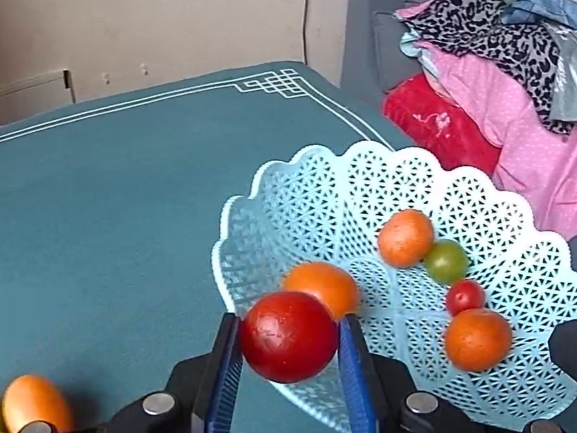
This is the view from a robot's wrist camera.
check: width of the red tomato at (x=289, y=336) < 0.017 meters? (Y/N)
N.
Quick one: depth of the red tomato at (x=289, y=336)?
0.114 meters.
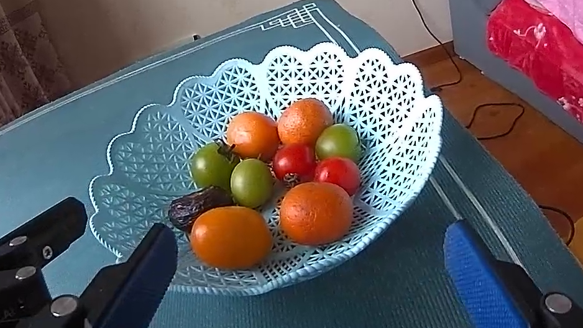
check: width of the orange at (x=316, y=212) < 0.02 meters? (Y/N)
N.
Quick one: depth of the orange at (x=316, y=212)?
0.189 meters.
